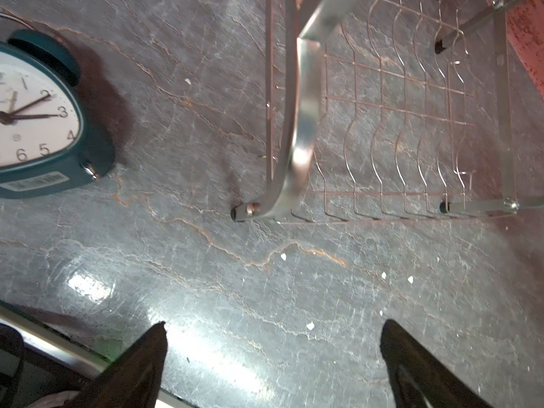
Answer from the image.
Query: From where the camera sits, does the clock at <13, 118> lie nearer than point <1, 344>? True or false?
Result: True
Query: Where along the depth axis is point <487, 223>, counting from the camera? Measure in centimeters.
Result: 37.9 cm
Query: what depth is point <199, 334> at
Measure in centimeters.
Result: 21.8 cm
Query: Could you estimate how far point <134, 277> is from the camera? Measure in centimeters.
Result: 20.1 cm
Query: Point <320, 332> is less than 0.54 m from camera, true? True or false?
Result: True
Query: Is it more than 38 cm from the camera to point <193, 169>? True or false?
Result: False
